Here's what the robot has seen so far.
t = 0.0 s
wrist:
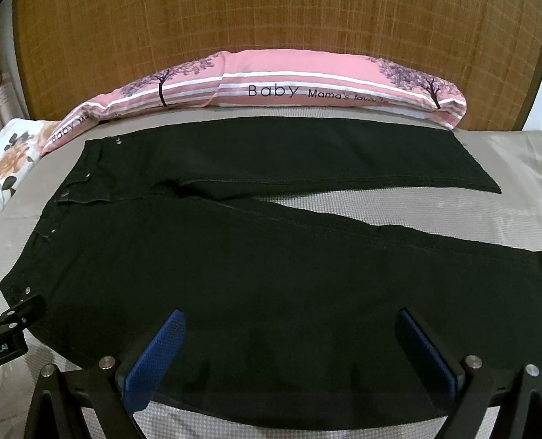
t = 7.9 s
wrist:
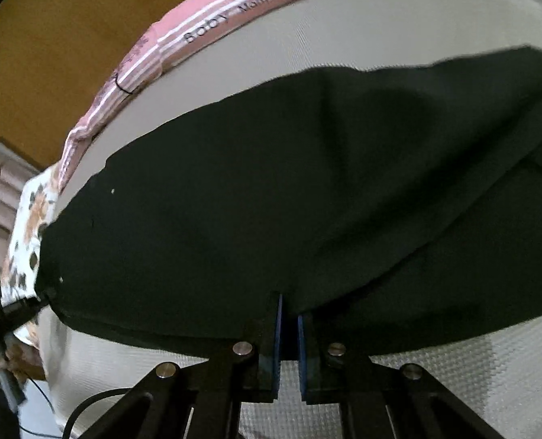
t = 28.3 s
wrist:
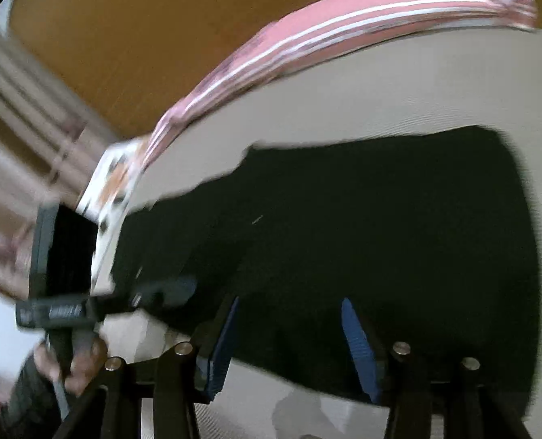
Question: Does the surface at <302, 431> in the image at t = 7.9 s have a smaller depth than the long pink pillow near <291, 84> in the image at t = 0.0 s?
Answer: yes

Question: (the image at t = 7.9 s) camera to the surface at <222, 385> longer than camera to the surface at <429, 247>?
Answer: no

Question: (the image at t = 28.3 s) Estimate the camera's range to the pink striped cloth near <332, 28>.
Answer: 13.1 inches

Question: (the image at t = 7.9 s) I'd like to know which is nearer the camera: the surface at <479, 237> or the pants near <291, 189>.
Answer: the surface at <479, 237>

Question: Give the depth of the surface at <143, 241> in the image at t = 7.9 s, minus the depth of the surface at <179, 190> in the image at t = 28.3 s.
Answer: -11.0 inches

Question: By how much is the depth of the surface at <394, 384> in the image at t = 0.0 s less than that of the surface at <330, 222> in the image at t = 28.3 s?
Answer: 2.6 inches

